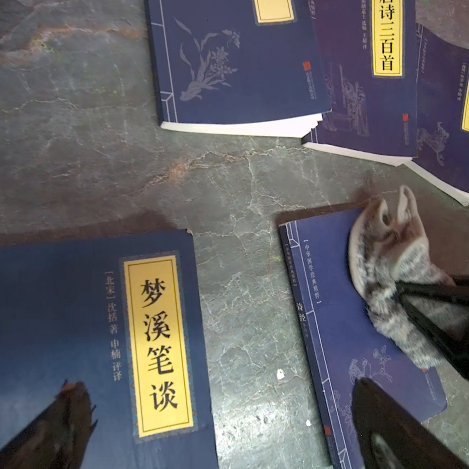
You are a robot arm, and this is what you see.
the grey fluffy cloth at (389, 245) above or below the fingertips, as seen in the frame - Above.
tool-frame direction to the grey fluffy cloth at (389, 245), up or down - Down.
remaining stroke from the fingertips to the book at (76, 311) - 5.9 centimetres.
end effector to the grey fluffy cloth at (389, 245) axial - 14.5 centimetres.
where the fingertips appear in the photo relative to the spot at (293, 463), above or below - Above.
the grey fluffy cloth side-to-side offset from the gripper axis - 14.1 centimetres to the right.
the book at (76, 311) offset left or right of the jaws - 8.0 centimetres to the left.
